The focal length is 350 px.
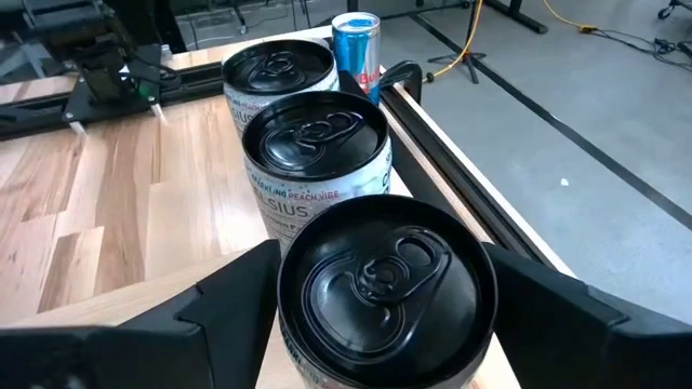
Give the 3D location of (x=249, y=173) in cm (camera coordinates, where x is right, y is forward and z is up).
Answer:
(-3.9, 13.2, 0.8)

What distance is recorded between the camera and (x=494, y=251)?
0.320 ft

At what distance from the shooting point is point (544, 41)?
2553 mm

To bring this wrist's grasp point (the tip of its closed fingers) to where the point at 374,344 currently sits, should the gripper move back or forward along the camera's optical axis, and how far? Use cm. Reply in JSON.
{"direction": "back", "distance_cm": 2.8}

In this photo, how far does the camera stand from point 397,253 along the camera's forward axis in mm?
92

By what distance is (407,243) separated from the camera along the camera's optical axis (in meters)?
0.096

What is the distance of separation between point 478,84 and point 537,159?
72.9cm

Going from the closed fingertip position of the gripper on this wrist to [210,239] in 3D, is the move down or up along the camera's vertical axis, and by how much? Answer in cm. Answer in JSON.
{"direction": "down", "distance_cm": 2.7}

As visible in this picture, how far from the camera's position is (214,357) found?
2.48 inches

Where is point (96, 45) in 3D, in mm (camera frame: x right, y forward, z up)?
(-327, 441, 190)

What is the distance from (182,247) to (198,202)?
0.061m

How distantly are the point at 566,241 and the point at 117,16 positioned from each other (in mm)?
1470

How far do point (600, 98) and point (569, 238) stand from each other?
1138mm

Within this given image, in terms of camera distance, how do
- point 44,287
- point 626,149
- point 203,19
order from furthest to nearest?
point 203,19, point 626,149, point 44,287

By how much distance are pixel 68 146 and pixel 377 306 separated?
55.9 centimetres

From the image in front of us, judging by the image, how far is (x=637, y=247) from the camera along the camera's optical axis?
1.284 metres

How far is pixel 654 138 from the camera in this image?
67.77 inches

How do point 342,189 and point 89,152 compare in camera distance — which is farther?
point 89,152

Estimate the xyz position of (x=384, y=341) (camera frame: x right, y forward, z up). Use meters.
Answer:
(0.007, 0.081, -0.034)

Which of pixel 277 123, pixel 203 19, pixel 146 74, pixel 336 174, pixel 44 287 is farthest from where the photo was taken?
pixel 203 19

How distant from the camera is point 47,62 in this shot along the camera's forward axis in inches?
90.00

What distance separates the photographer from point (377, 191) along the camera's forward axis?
5.12 inches

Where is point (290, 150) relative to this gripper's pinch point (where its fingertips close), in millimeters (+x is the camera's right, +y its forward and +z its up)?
(-34, 21, 35)

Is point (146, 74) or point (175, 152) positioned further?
point (146, 74)

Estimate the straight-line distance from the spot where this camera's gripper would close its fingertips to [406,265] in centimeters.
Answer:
1.9

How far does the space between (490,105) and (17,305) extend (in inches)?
82.59
